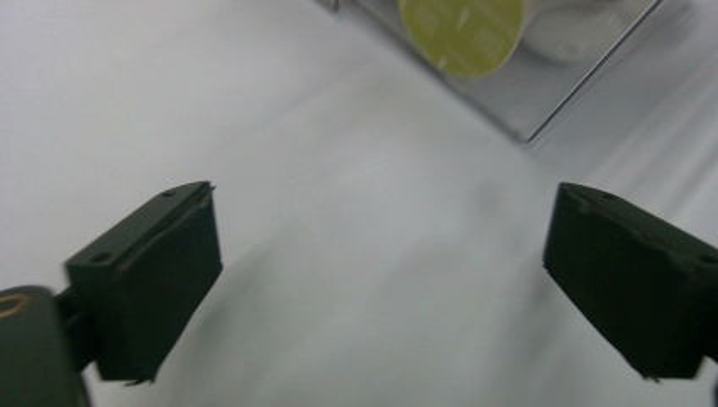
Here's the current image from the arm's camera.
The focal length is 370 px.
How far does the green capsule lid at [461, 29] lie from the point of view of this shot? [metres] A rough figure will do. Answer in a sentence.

Relative to the camera, the green capsule lid at [461, 29] sits at a depth of 0.12 m.

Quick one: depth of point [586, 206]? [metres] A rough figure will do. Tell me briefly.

The camera is separated from point [586, 206] by 0.08 m.

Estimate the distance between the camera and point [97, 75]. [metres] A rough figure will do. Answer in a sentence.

From the viewpoint of this photo, point [97, 75] is 0.15 m away.

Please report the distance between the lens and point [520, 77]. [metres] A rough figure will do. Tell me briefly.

From the lens, point [520, 77] is about 0.15 m away.

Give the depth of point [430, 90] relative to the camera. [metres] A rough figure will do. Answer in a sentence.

From where the picture was taken, point [430, 90] is about 0.15 m away.

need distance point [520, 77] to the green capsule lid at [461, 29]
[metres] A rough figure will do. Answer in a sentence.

The Euclidean distance from point [520, 77] to the green capsule lid at [461, 29] measures 0.04 m.

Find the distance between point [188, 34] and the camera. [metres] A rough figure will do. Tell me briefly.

Point [188, 34] has a depth from the camera of 0.16 m.

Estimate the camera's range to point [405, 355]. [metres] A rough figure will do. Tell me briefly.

Measured from the camera, point [405, 355] is 0.10 m away.

